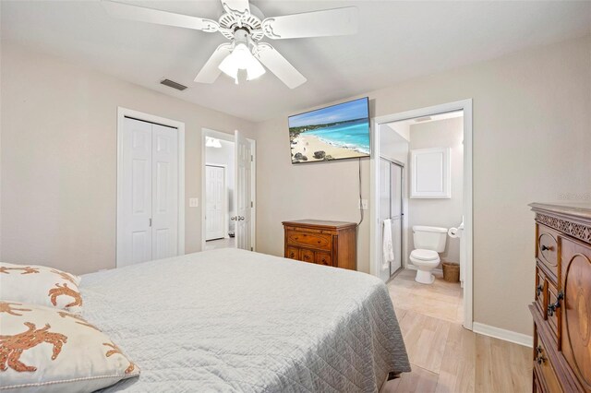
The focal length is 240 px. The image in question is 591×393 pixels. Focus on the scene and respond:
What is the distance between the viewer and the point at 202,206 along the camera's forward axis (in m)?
3.33

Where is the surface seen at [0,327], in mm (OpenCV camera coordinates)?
(-694, 307, 570)

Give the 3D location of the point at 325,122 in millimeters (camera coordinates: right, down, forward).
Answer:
(386, -956, 3121)

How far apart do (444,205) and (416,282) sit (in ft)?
4.43

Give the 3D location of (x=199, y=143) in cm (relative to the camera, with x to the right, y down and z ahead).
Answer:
(-131, -72, 328)

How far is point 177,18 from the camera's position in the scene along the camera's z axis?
1357 millimetres

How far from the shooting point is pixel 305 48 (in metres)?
2.00

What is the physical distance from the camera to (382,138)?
10.6 feet

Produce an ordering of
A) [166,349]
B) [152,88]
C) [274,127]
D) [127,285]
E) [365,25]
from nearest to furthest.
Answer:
[166,349], [127,285], [365,25], [152,88], [274,127]

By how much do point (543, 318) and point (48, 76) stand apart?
3.78m

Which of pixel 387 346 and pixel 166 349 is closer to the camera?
pixel 166 349

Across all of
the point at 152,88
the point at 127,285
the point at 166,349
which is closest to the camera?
the point at 166,349

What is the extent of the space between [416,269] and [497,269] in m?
1.97

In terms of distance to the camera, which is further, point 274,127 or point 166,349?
point 274,127

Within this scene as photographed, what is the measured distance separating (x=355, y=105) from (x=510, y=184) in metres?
1.67

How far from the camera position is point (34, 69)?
206cm

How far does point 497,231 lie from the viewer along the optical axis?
7.05ft

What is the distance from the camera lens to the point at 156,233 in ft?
9.53

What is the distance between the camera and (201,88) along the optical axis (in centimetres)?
277

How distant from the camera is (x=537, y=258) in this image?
123 centimetres

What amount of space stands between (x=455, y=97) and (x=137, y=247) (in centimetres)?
369

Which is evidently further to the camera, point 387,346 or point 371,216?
point 371,216

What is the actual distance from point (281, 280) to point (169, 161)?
237 cm
